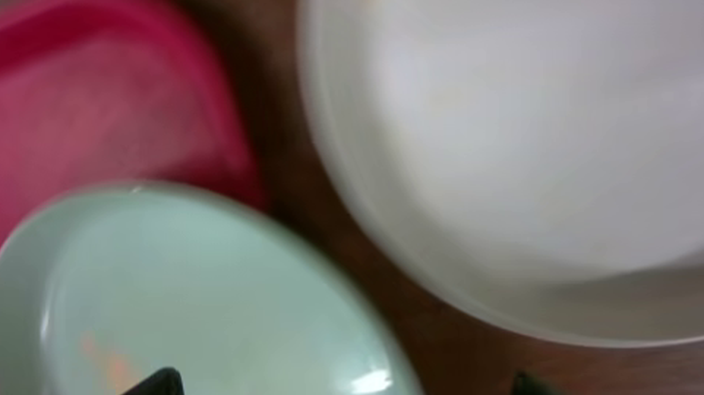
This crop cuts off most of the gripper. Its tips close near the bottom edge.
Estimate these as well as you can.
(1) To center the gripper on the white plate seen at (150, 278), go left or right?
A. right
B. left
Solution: B
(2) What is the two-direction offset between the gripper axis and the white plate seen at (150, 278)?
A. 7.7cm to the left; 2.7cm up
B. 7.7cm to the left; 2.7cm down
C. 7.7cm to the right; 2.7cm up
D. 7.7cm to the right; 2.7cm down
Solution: B
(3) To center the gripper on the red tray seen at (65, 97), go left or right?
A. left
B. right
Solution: A
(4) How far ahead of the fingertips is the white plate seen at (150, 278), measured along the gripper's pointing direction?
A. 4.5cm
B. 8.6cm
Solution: B
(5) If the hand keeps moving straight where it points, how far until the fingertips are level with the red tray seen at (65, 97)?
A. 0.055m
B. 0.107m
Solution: B
